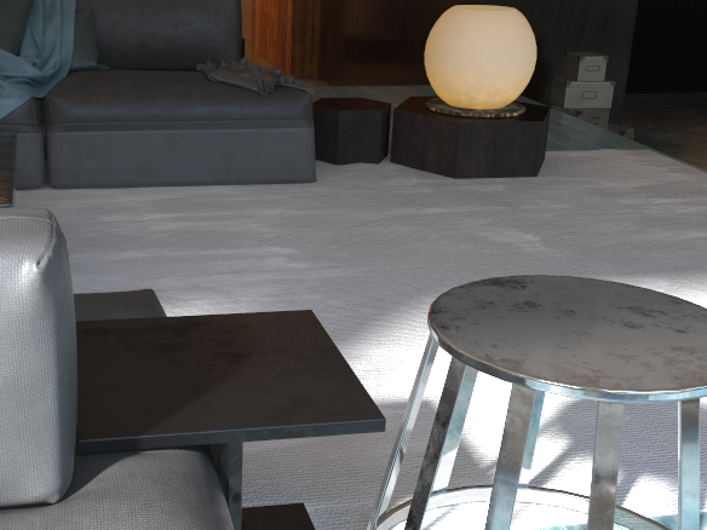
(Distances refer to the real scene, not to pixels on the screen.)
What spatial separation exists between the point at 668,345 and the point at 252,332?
2.06ft

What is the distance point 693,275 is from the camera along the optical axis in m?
3.36

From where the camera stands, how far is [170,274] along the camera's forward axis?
314 centimetres

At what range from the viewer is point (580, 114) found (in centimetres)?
613

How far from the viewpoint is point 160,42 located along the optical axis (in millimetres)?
4451

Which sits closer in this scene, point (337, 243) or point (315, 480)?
point (315, 480)

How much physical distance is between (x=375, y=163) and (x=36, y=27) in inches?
59.0

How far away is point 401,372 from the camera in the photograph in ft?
8.38

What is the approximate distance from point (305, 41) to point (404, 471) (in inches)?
319

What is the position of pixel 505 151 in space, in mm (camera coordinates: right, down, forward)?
(611, -457, 4443)

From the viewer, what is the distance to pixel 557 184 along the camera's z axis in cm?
440

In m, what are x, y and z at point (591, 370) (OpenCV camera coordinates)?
(0.31, 0.14, 1.42)

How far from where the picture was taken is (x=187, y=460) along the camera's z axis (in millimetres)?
1365

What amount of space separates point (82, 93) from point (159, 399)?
2721mm

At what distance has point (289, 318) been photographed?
70.2 inches

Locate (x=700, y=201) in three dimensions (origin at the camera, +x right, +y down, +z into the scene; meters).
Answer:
(1.32, -0.24, 4.25)

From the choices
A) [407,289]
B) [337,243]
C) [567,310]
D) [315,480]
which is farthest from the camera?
[337,243]

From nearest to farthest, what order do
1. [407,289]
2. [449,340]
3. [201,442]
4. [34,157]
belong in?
[201,442], [449,340], [407,289], [34,157]

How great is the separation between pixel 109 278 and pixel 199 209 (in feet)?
2.59

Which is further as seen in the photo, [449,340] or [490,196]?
[490,196]

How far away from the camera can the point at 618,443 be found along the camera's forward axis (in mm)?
1397

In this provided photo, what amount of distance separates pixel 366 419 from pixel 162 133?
2775 millimetres

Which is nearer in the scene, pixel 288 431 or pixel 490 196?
pixel 288 431
